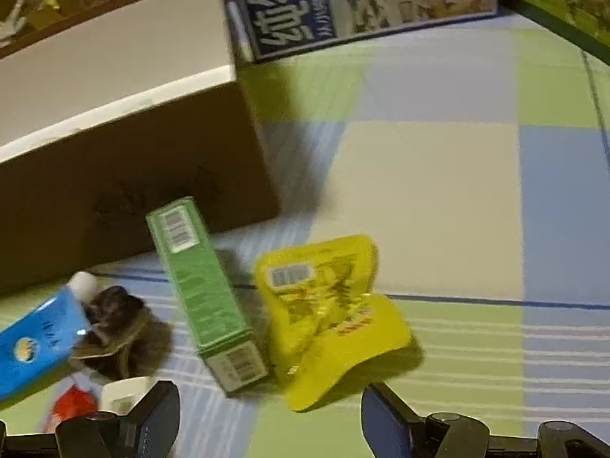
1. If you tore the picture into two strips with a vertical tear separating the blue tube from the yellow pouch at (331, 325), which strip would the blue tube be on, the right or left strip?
left
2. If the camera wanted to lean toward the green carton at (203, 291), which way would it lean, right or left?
left
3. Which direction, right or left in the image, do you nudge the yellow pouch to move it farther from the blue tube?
right
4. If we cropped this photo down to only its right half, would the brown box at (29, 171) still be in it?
no
